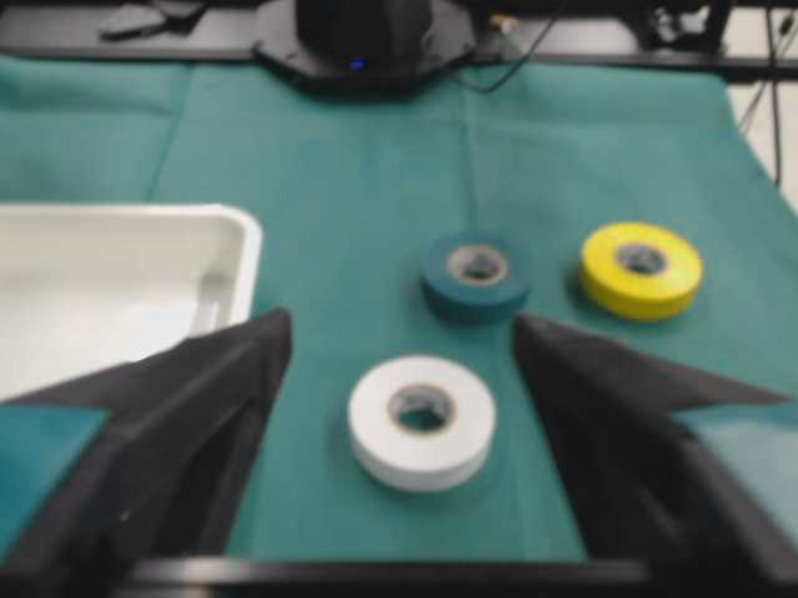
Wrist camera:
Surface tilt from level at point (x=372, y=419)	1°
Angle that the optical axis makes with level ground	43°
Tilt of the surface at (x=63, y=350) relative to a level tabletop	2°
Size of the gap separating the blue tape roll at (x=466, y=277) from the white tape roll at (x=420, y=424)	0.05 m
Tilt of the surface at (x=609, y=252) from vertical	87°
